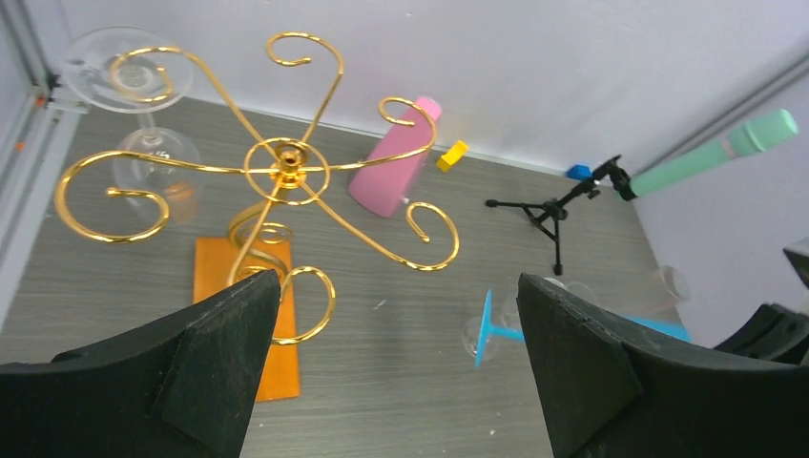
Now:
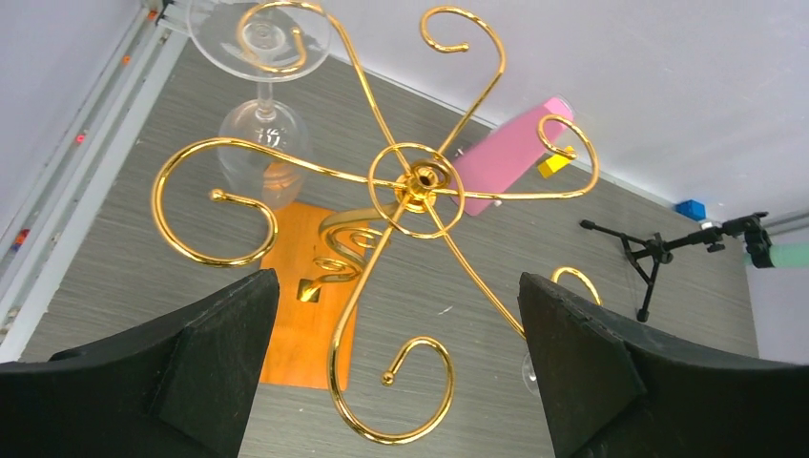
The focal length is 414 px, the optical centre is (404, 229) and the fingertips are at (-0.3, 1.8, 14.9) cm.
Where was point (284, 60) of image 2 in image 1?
[156, 92]
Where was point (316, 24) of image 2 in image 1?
[177, 61]
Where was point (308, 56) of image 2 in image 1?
[175, 86]
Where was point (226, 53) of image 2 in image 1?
[105, 96]
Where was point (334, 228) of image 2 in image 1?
[238, 228]
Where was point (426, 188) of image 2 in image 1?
[292, 165]
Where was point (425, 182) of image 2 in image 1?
[290, 162]
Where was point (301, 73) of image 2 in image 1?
[173, 101]
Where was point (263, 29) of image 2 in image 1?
[132, 71]
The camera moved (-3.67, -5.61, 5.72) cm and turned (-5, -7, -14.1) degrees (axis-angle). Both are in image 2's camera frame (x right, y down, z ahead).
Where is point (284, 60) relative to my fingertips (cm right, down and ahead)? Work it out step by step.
In image 1: (156, 92)
Lens distortion: small
Without the rotation = (156, 92) rotated by (5, 7, 14.1) degrees = (255, 10)
Shift in y = 10 - 60 = -50 px
Pixels from centre = 10 - 229 = -219 px
Depth = (focal length * move down - pixels from centre * move ahead) / shift = (414 * (-5.61) - (-219) * 5.72) / (-50) = (-2322.54 - (-1252.68)) / (-50) = -1069.86 / (-50) = 21.4 cm
Right of the camera = (x - centre x) * depth / focal length = (284 - 404) * 21.4 / 414 = -6.2 cm
Down from the camera = (y - centre y) * depth / focal length = (60 - 229) * 21.4 / 414 = -8.7 cm
From the fingertips = (right, down, depth) - fingertips = (-6.2, -8.7, 21.4) - (-0.3, 1.8, 14.9) = (-5.9, -10.5, 6.5) cm
If I closed now, would that point be between the fingertips? no
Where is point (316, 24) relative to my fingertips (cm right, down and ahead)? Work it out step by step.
In image 1: (177, 61)
Lens distortion: small
Without the rotation = (177, 61) rotated by (5, 7, 14.1) degrees = (281, -17)
Shift in y = -17 - 24 = -41 px
Pixels from centre = -17 - 229 = -246 px
Depth = (focal length * move down - pixels from centre * move ahead) / shift = (414 * (-5.61) - (-246) * 5.72) / (-41) = (-2322.54 - (-1407.12)) / (-41) = -915.42 / (-41) = 22.3 cm
Right of the camera = (x - centre x) * depth / focal length = (316 - 404) * 22.3 / 414 = -4.7 cm
Down from the camera = (y - centre y) * depth / focal length = (24 - 229) * 22.3 / 414 = -11.0 cm
From the fingertips = (right, down, depth) - fingertips = (-4.7, -11.0, 22.3) - (-0.3, 1.8, 14.9) = (-4.4, -12.8, 7.4) cm
If I closed now, would that point be between the fingertips? no
